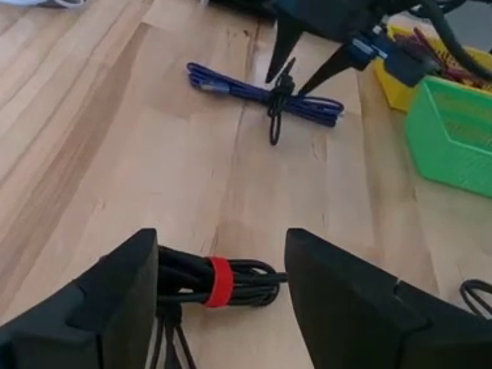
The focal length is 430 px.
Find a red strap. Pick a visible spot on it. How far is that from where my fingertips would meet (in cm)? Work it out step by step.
Where the fingertips would meet: pixel (225, 250), depth ≈ 11.0 cm
Red strap: pixel (223, 284), depth ≈ 25.6 cm
Ahead = object depth - fingertip depth = 25.6 - 11.0 = 14.6 cm
Right of the fingertips ≈ 1.2 cm
Down from the fingertips ≈ 4.6 cm
Total distance = √(ahead² + right² + down²) = √(14.6² + 1.2² + 4.6²) = 15.4 cm
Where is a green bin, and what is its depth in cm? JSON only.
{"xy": [461, 145], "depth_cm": 39.0}
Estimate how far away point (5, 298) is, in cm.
25.3
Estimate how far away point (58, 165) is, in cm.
33.1
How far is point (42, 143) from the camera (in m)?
0.34
